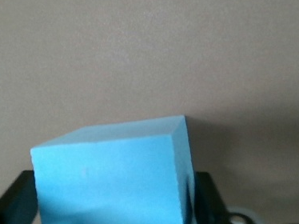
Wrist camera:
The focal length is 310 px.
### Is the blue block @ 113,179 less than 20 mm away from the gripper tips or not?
No.

